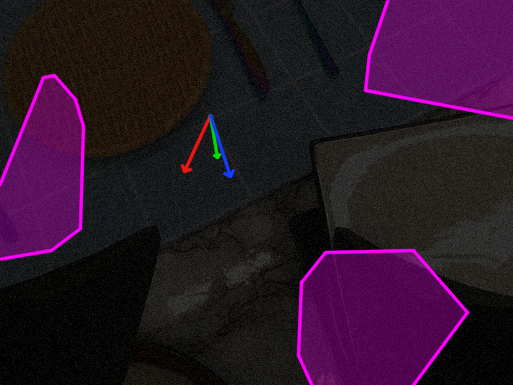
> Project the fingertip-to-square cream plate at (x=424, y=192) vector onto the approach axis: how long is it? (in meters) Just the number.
0.049
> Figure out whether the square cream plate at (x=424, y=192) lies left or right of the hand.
right
